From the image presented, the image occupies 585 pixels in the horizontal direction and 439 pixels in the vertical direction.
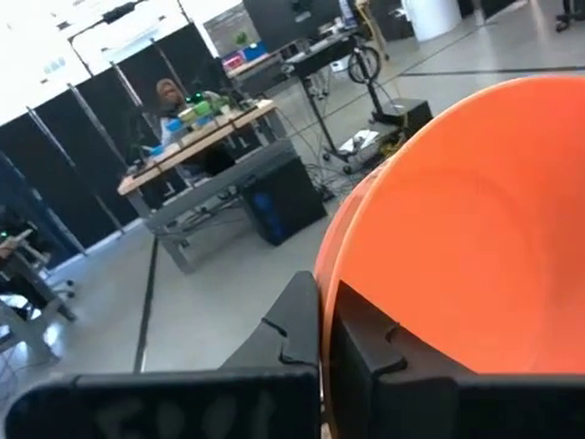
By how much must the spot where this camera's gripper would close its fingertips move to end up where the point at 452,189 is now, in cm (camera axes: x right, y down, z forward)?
(4.4, -3.0, 2.2)

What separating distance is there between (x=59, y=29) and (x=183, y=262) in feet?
8.791

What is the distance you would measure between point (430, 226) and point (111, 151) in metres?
4.629

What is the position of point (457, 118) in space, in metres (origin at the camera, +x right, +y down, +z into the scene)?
(0.047, -0.029, 0.114)

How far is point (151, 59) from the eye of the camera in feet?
13.404

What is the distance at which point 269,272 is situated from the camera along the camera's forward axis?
2.490m

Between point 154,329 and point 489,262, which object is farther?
point 154,329

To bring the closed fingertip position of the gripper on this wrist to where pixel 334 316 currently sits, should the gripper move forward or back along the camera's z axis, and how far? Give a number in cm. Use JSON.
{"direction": "back", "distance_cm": 2.6}

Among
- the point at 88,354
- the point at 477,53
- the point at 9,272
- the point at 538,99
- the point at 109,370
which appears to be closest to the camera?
the point at 538,99

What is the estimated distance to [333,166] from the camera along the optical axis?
3254 mm

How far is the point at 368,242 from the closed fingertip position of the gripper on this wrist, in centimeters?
2.4

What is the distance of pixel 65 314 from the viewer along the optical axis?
127.18 inches

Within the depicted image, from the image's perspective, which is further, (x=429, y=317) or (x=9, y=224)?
(x=9, y=224)

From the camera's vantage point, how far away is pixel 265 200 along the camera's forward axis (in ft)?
8.566

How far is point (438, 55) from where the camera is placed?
15.625ft

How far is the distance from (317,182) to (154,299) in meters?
1.511

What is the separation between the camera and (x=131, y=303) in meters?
3.018

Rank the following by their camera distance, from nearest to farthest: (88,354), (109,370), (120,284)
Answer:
(109,370)
(88,354)
(120,284)

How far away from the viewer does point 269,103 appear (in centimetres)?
273.8

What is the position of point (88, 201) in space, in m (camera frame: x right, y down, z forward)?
(-2.252, -0.194, 4.299)

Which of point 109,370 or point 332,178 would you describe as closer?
point 109,370

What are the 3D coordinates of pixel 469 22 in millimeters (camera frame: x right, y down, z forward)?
(2353, -2616, 5258)

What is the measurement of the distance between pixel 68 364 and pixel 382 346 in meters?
3.177

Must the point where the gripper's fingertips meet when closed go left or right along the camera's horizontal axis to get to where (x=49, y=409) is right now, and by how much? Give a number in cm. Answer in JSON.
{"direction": "left", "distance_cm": 3.1}

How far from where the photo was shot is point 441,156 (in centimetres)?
12.4

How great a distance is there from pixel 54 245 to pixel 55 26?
7.181ft

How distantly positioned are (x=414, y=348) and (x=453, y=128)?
0.075m
